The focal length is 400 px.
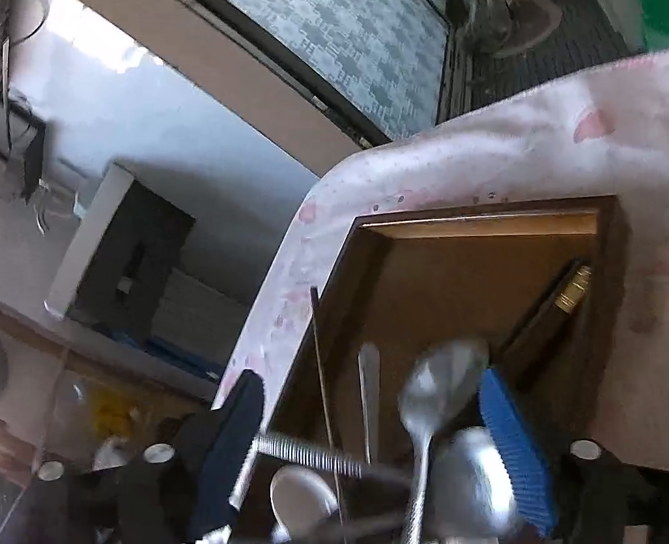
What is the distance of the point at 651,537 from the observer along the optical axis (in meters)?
0.048

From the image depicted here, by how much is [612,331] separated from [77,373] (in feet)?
4.164

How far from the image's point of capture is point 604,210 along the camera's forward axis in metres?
0.139

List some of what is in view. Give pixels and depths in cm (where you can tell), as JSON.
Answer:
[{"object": "brown wooden tray", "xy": [477, 219], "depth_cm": 20.1}, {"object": "serrated knife", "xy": [308, 457]}, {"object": "metal spoon", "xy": [441, 382], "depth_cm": 16.3}]

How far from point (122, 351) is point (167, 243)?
0.466 m

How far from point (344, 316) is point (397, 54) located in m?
1.051

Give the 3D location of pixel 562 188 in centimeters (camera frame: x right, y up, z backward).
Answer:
(12.3, 4.5, -18.9)

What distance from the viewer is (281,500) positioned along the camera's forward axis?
0.639ft

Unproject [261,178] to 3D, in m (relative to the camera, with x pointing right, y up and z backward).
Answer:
(-0.139, 0.176, -0.735)

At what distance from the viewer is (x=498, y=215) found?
18.9 centimetres

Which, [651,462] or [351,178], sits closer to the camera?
[651,462]

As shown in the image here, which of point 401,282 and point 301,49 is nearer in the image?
point 401,282

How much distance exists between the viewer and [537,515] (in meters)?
0.065

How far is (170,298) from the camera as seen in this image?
1.155m

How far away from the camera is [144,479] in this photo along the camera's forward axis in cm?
6.7

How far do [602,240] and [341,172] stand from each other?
274 mm

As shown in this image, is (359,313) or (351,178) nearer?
(359,313)

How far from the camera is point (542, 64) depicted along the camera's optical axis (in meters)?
1.046
